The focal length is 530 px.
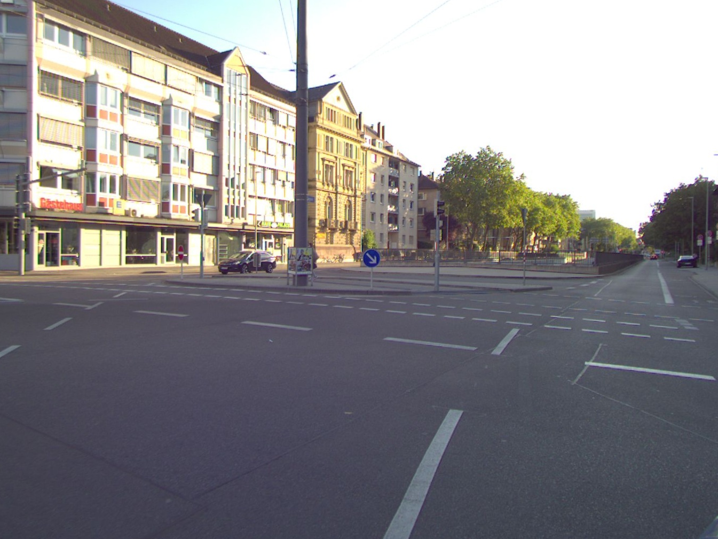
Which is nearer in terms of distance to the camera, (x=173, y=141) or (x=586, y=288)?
(x=586, y=288)

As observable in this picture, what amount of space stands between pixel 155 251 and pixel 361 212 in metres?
34.7

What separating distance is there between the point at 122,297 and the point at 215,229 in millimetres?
33984

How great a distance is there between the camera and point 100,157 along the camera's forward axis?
1407 inches

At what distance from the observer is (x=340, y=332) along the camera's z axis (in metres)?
9.15

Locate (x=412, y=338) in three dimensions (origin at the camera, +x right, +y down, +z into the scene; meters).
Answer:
(0.86, 1.09, 8.80)

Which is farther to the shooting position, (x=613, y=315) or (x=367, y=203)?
(x=367, y=203)

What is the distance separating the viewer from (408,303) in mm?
14184

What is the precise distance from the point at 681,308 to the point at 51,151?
3492cm

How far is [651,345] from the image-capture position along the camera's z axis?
925 cm

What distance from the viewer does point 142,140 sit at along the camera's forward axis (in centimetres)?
3923

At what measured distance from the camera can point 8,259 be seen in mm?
31933

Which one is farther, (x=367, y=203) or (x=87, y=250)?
(x=367, y=203)

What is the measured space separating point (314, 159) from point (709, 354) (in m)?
55.7

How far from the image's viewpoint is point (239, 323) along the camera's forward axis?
976cm

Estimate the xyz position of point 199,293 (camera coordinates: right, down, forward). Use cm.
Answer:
(-470, 68, 1521)

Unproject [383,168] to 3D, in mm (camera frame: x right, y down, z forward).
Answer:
(3535, -14636, 80279)

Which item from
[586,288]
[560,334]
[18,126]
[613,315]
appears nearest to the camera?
[560,334]

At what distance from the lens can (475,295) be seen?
1774 cm

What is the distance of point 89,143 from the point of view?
35.3m

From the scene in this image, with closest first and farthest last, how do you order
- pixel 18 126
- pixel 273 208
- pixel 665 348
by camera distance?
1. pixel 665 348
2. pixel 18 126
3. pixel 273 208

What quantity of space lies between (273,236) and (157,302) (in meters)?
40.1

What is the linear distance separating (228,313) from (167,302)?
9.08ft
